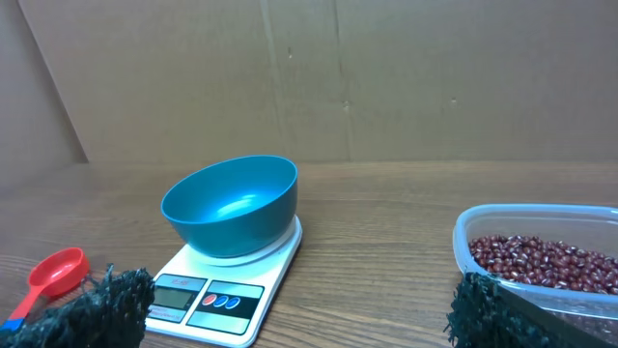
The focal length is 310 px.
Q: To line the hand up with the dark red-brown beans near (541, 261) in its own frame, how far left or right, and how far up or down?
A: Right: 20.4cm and down: 11.2cm
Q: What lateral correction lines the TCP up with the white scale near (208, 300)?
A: Left: 10.6cm
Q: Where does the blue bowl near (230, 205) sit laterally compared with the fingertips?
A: Left: 11.4cm
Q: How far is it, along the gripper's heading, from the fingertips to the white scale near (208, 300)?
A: 17.4cm
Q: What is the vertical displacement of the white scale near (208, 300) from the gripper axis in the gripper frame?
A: Down: 19.0cm
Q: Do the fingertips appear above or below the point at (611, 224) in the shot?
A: Below
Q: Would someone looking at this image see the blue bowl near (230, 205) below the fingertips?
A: No
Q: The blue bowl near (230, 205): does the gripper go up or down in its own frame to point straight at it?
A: Down
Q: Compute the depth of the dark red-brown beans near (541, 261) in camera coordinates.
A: 27.2cm
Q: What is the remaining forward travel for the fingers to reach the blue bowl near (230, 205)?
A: 32.5cm
